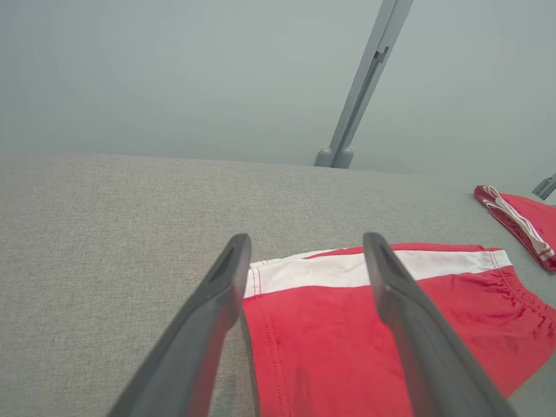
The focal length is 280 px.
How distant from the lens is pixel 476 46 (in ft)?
2.04

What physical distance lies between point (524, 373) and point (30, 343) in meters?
0.40

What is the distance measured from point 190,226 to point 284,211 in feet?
0.36

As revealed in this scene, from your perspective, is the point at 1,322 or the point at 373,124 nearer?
the point at 1,322

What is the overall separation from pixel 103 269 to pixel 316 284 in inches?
7.23

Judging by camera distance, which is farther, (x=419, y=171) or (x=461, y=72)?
(x=419, y=171)

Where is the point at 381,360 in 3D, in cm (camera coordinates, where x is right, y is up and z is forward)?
(8.1, -12.0, 20.9)

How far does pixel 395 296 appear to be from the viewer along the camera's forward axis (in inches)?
2.80

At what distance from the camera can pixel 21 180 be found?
0.33 metres

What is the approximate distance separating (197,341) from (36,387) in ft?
0.65

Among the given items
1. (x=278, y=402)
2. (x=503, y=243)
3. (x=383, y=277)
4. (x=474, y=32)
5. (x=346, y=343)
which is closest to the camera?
(x=383, y=277)

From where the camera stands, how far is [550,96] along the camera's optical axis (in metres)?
0.74

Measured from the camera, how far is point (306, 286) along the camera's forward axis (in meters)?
0.24

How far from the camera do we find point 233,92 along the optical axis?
0.61 meters

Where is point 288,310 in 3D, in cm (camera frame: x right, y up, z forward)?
(0.8, -8.2, 22.4)

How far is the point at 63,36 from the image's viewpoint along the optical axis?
492 millimetres

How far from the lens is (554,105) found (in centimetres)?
77.0

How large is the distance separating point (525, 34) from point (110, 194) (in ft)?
3.03

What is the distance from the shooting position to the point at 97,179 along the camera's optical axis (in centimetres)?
34.3

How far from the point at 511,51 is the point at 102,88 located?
92.0 cm

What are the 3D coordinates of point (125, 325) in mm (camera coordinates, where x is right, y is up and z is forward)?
(-115, -89, 222)

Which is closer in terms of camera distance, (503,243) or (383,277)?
(383,277)

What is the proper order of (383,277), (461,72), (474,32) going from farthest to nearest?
(461,72), (474,32), (383,277)
